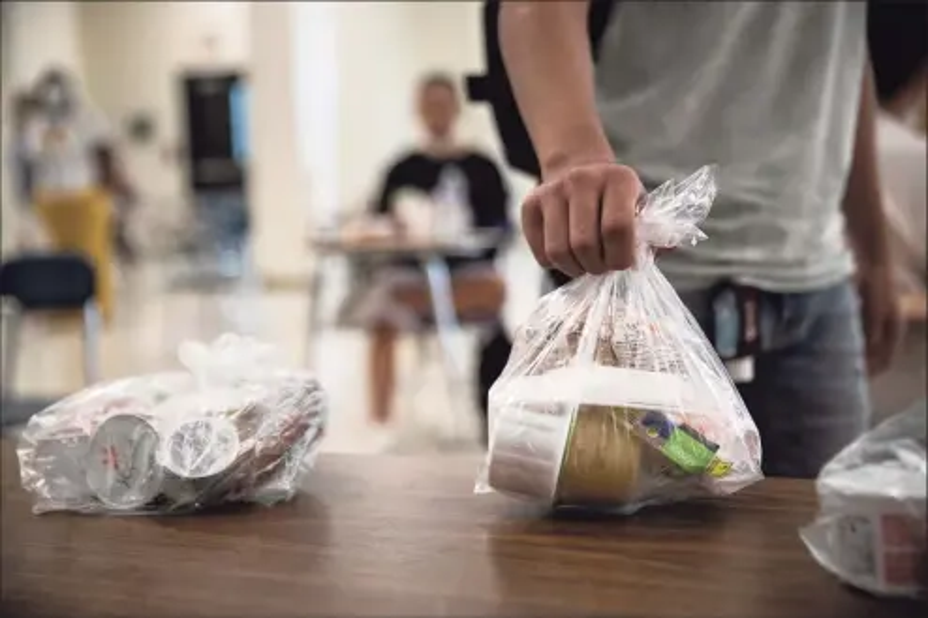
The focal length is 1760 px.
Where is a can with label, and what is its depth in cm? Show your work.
Position in the image: (124, 463)
Edges: (123, 414), (124, 509)
Size in the image = sqrt((124 - 123)^2 + (509 - 414)^2) = 95 px
Actual size: about 8.2 cm
Depth = focal length * actual size / size in the image = 1760 * 8.2 / 95 = 151.9 cm
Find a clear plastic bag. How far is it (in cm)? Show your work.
Position in the image: (620, 386)
Edges: (579, 506), (703, 168)
Size in the image = sqrt((703 - 579)^2 + (506 - 168)^2) = 360 px
Actual size: about 29.1 cm
Depth = focal length * actual size / size in the image = 1760 * 29.1 / 360 = 142.3 cm
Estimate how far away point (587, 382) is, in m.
1.404
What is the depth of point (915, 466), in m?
1.262
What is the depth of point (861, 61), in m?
1.835
